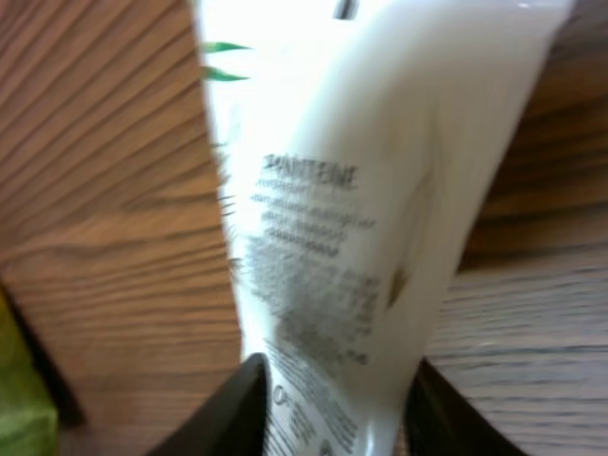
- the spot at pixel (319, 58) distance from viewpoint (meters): 0.093
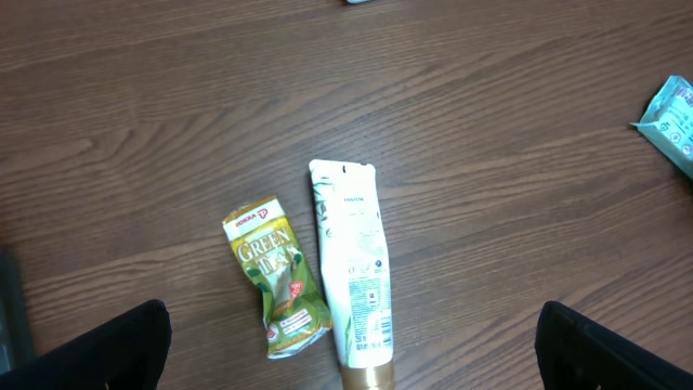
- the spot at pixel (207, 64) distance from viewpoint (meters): 0.363
